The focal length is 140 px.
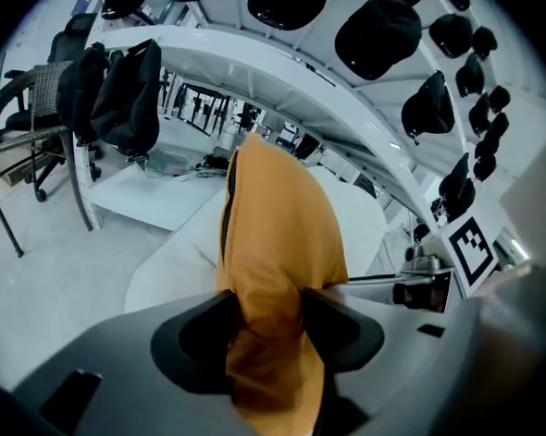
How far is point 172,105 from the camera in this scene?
1.930ft

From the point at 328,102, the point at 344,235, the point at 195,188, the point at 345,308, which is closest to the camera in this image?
the point at 345,308

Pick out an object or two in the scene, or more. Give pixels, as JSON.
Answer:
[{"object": "orange pillow", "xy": [279, 259]}]

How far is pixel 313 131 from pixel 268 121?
3.705ft

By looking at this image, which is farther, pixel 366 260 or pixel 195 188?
pixel 195 188

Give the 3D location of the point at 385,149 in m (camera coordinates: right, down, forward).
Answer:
(0.317, -0.195, 0.313)

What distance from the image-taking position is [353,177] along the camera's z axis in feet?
10.001

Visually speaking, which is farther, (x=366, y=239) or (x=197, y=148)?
(x=197, y=148)

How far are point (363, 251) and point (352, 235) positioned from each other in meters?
0.082

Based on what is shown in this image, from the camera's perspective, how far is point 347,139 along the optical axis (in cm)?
58.9

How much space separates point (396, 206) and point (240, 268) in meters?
1.641

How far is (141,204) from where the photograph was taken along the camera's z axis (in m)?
0.376

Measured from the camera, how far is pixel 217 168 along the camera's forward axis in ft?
2.394

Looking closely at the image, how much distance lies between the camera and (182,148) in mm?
487

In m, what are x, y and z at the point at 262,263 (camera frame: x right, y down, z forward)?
(-0.008, 0.033, 0.098)

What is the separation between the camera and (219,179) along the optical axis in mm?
702

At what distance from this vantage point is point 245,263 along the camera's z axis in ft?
0.320
